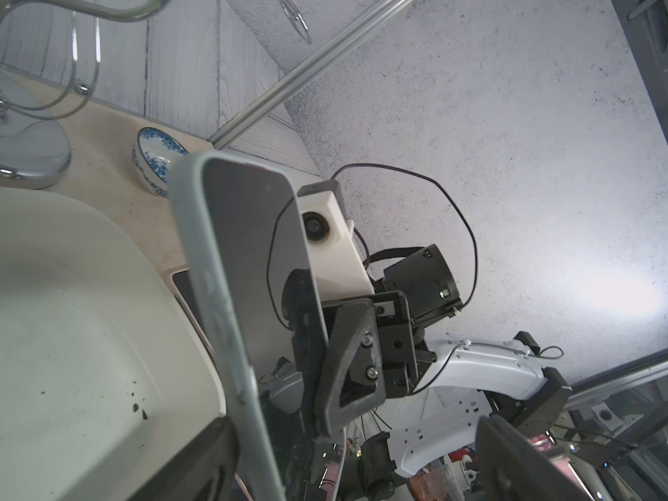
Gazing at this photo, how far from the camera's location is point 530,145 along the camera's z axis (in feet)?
2.221

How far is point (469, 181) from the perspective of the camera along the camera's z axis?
0.723 metres

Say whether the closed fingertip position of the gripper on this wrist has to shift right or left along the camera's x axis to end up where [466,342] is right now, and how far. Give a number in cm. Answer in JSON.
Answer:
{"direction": "right", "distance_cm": 16.2}

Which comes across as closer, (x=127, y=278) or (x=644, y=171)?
(x=127, y=278)

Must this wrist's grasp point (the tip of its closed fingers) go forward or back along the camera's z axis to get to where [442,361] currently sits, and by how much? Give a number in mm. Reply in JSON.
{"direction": "forward", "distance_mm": 230}

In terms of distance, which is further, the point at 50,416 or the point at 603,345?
the point at 603,345

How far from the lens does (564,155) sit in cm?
66.1

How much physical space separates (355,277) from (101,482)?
11.62 inches

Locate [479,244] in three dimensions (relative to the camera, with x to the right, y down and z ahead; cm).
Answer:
(39.5, -1.3, 73.8)

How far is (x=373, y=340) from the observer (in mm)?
158

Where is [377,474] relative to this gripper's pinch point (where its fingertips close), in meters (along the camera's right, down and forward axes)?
(0.070, 0.308, 0.372)

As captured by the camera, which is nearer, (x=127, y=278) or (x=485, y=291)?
(x=127, y=278)

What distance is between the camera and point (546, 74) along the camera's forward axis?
2.130 feet

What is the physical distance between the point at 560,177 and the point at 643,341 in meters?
0.461

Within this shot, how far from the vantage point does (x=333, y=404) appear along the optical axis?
4.87 inches

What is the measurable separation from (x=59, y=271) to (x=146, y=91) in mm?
386

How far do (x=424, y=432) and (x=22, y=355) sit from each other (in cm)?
51.6

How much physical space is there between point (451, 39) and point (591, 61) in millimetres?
316

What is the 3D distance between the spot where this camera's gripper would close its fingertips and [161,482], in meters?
0.054

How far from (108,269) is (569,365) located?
1.028 meters

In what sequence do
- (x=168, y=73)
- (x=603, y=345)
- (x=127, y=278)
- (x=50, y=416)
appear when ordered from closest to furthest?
(x=50, y=416) → (x=127, y=278) → (x=168, y=73) → (x=603, y=345)

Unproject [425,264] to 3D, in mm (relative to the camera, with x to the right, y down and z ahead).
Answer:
(81, 12, 241)

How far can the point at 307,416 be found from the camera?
4.44 inches

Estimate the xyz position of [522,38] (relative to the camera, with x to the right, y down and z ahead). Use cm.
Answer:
(44.0, -46.1, 65.1)

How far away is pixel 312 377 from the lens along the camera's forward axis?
125mm

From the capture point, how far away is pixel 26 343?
0.262m

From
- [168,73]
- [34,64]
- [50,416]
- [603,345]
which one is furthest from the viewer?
[603,345]
